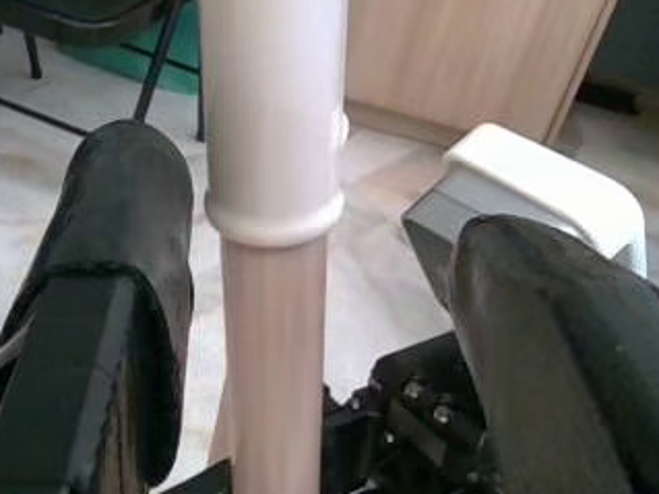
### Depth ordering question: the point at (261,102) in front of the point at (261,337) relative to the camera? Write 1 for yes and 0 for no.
1

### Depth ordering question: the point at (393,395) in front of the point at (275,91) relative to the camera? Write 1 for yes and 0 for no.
0

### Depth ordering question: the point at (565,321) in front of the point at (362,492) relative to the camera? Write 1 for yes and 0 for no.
1

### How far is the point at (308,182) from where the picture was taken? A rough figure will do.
0.11m.

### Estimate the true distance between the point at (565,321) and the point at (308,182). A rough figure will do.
0.05m.

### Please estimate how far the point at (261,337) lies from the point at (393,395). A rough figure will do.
0.08m.

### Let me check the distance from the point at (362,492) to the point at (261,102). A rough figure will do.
0.12m.

